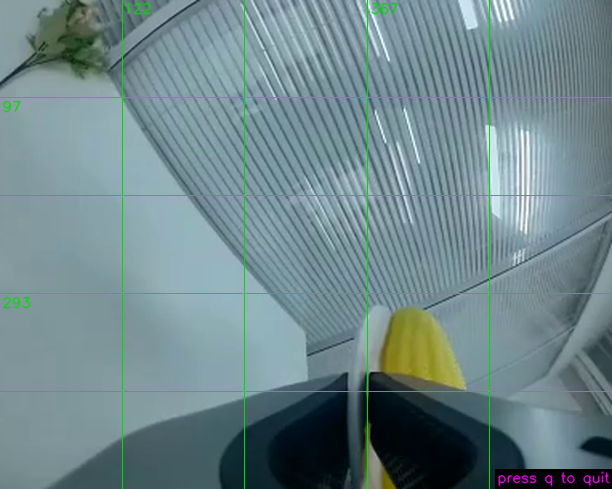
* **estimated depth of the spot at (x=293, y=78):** 456 mm
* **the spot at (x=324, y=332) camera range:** 871 mm
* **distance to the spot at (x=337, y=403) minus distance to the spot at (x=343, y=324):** -767 mm
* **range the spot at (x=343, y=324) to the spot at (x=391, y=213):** 457 mm
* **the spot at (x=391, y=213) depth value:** 617 mm
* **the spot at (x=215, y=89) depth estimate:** 467 mm
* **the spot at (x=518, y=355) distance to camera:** 1158 mm
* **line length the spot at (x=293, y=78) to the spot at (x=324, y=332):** 795 mm
